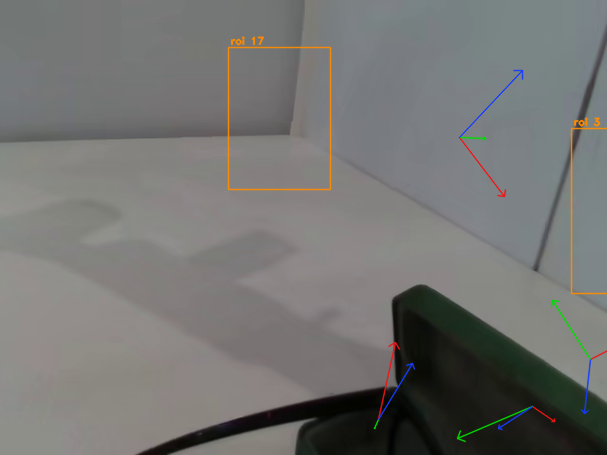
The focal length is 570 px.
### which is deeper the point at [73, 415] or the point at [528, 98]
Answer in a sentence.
The point at [528, 98], it's more distant.

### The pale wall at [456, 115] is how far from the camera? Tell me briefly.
Looks like 51.1 cm.

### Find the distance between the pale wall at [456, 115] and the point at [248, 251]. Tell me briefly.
Looks like 22.5 cm.

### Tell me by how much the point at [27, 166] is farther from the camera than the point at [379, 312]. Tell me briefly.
16.0 cm behind.

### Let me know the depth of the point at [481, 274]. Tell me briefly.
Depth: 44.5 cm.

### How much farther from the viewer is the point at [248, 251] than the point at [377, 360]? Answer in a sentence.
The point at [248, 251] sits 10.6 cm further back.

